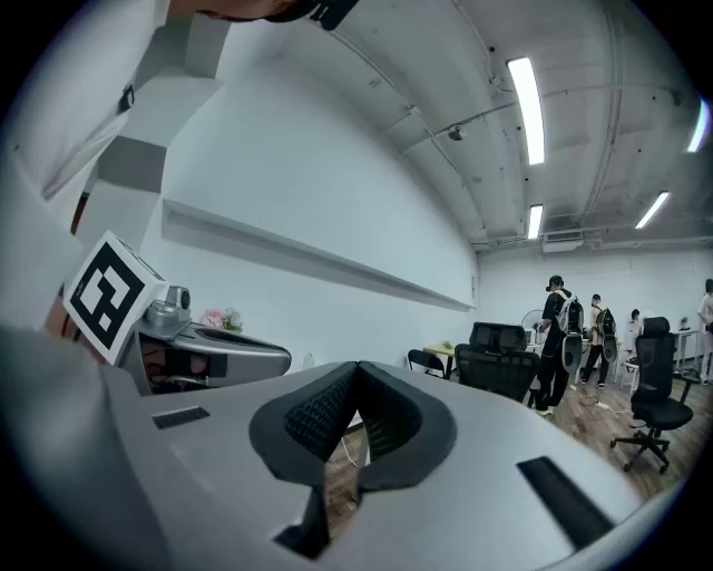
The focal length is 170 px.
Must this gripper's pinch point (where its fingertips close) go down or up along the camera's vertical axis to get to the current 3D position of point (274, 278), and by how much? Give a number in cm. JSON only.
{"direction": "up", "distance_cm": 7.7}

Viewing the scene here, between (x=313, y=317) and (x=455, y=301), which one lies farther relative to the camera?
(x=455, y=301)

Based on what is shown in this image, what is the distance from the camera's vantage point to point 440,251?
7.371 feet

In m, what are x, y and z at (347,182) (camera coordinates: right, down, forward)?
(-0.077, -0.764, 1.179)

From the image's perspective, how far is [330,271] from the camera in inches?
48.70

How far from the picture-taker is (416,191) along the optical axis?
194.1cm

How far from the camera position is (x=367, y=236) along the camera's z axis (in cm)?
128.3

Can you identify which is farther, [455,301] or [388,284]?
[455,301]

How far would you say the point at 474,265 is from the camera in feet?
12.132

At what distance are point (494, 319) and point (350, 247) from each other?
4334 mm

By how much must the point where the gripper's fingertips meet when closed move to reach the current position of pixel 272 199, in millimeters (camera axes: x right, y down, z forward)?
(-454, -505, 702)

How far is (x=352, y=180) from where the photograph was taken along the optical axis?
1.223 m

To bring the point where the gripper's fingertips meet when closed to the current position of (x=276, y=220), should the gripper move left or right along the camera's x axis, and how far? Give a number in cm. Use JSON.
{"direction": "left", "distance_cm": 42.4}

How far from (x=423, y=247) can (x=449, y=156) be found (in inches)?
49.75

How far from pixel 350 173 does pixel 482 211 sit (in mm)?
3017

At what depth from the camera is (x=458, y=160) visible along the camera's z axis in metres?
1.880

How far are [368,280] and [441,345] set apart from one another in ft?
5.609

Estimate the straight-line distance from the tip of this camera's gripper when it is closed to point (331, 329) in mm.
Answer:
1155

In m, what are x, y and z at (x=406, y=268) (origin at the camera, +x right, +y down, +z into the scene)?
(0.480, -0.137, 1.615)

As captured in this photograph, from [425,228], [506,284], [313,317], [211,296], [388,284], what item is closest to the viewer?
[211,296]

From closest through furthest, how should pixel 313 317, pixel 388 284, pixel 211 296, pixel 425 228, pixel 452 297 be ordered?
pixel 211 296
pixel 313 317
pixel 388 284
pixel 425 228
pixel 452 297

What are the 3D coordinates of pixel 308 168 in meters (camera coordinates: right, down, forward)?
(-0.321, -0.740, 0.960)

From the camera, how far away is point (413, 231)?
1786mm

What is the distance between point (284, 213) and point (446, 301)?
272.2 cm

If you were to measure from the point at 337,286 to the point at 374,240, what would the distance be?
1.572 feet

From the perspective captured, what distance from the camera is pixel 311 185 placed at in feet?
3.195
